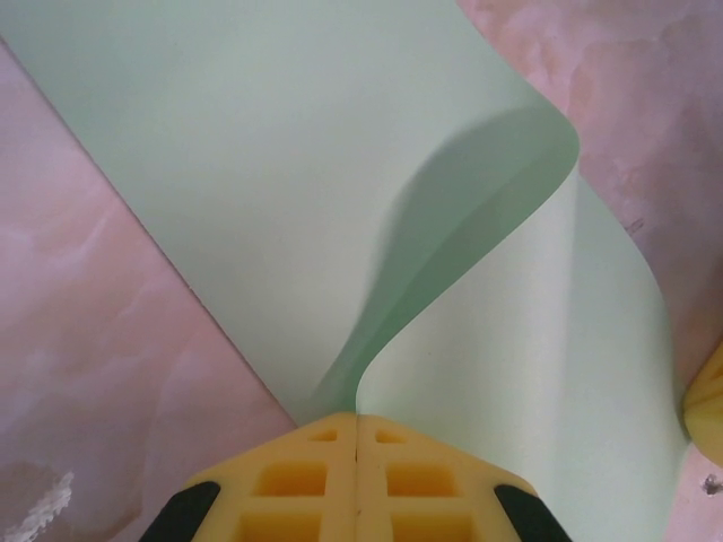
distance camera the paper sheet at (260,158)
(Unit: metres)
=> 0.097
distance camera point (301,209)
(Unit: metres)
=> 0.099
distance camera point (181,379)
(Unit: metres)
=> 0.091
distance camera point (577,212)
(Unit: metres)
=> 0.122
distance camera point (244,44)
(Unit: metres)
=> 0.097
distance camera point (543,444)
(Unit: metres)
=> 0.114
